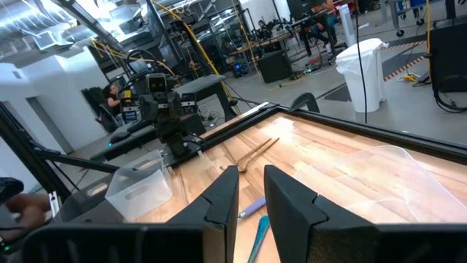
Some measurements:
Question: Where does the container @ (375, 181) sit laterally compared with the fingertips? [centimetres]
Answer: right: 21.5 cm

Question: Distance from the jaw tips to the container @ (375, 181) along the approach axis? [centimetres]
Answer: 22.2 cm

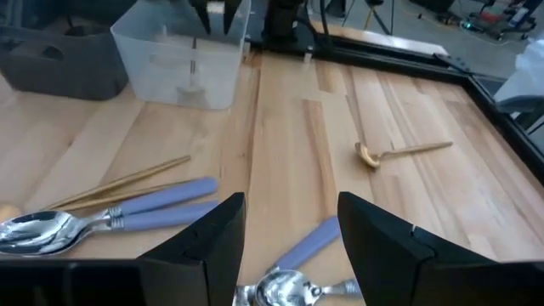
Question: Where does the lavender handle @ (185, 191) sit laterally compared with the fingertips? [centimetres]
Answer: left: 9.0 cm

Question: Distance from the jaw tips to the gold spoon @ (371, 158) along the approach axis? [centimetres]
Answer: 20.7 cm

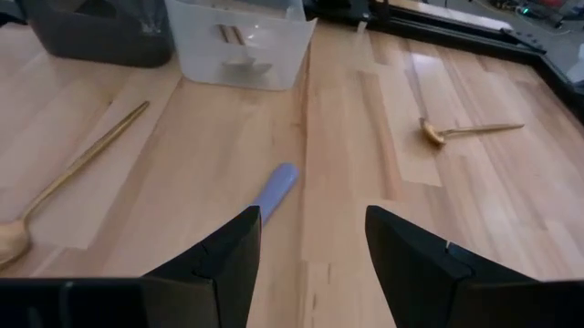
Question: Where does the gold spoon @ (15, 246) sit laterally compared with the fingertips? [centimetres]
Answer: left: 18.0 cm

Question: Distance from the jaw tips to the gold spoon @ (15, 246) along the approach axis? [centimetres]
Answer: 5.5 cm

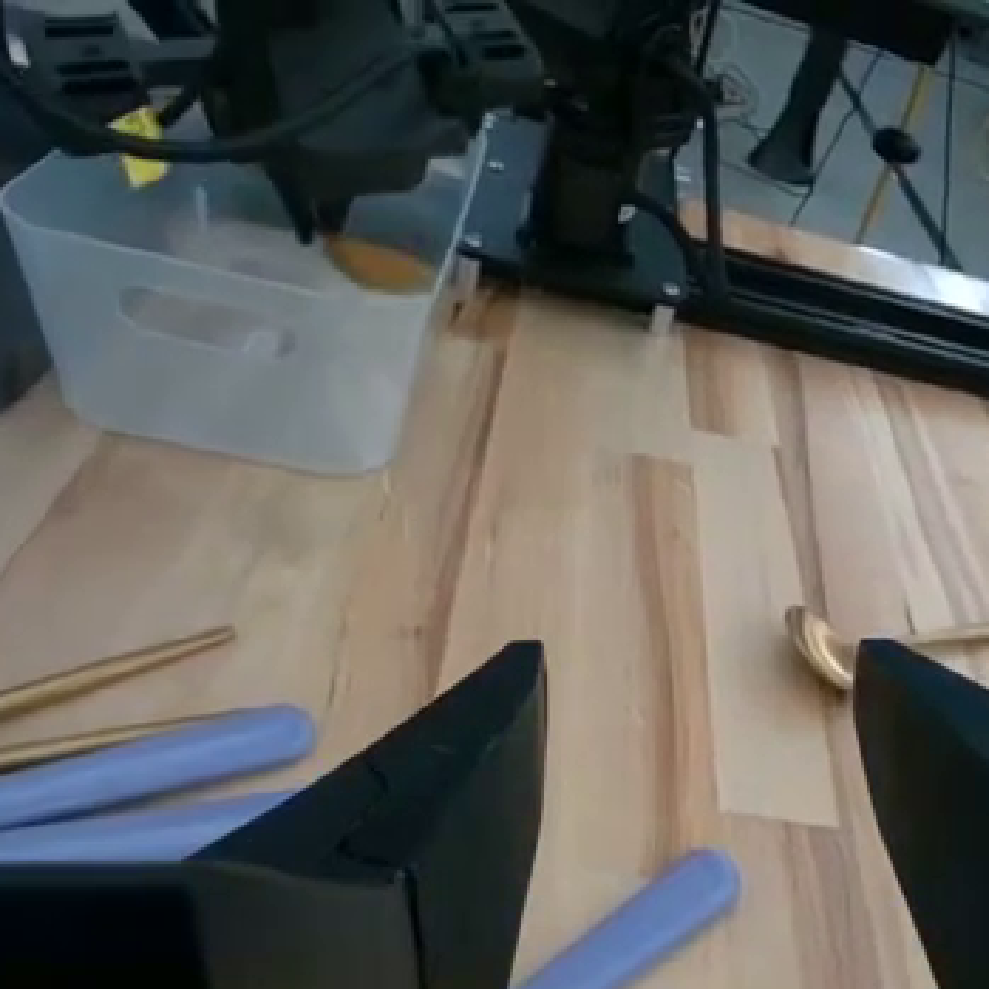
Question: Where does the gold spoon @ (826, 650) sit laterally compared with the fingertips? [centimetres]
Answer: right: 6.1 cm

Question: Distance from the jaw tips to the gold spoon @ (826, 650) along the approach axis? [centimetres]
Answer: 20.2 cm

